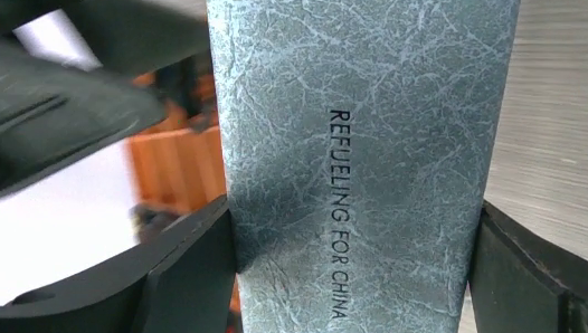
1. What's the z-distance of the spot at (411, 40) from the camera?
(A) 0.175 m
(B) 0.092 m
B
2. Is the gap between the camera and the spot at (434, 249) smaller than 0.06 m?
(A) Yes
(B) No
B
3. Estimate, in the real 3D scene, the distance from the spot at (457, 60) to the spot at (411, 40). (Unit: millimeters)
10 mm
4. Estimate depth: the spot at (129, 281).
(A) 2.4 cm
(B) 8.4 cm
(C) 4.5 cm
B
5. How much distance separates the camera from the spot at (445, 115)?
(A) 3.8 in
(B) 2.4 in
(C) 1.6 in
A
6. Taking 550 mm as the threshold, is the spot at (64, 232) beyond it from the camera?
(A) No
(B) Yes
B
